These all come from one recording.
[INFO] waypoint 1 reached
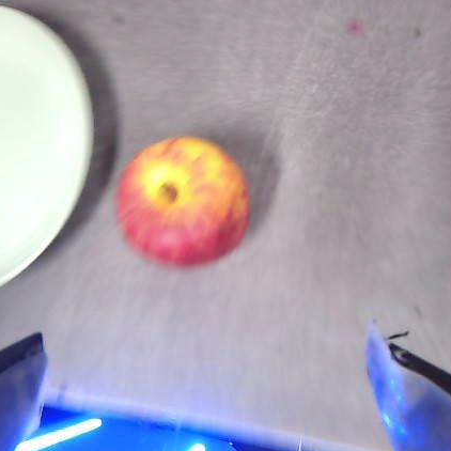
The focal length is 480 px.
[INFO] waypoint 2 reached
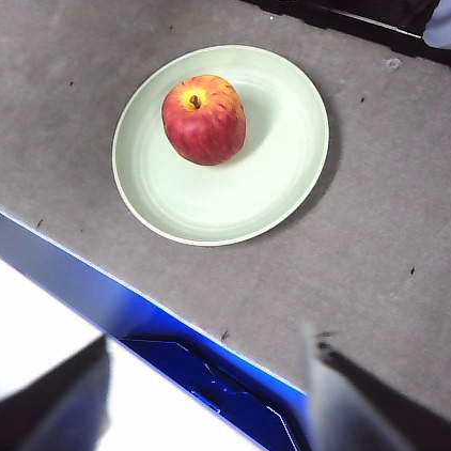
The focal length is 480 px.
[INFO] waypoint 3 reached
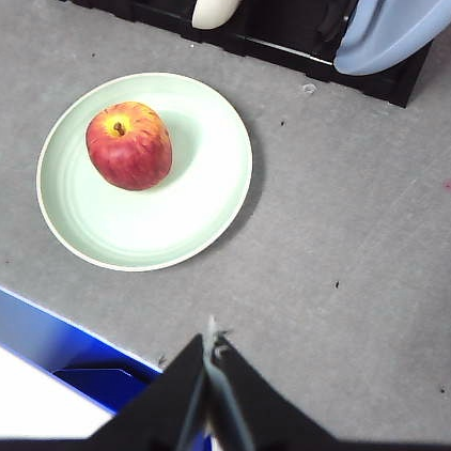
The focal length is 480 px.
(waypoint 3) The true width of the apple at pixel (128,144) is 0.070 meters.
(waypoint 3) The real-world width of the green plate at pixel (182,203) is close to 0.201 meters.
